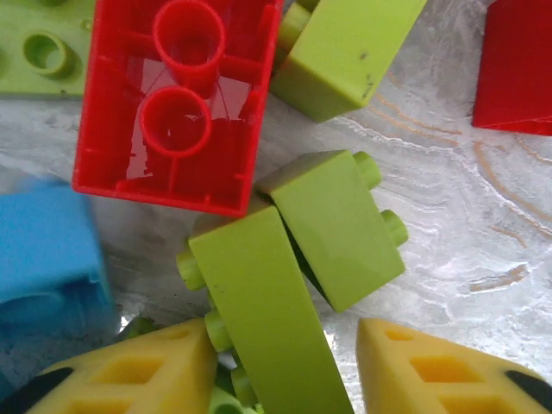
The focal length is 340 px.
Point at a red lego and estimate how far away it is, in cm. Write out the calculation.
Location: (178, 71)
Endpoints: (87, 81), (264, 109)
Size in pixels = sqrt((264 - 87)^2 + (109 - 81)^2) = 179 px
Actual size ≈ 3.1 cm
Depth = focal length * actual size / size in pixels = 340 * 3.1 / 179 = 5.9 cm
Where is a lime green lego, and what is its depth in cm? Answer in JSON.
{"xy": [338, 45], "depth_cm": 6.7}
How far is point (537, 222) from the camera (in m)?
0.12
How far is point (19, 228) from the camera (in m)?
0.08
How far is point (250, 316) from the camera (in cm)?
7.0
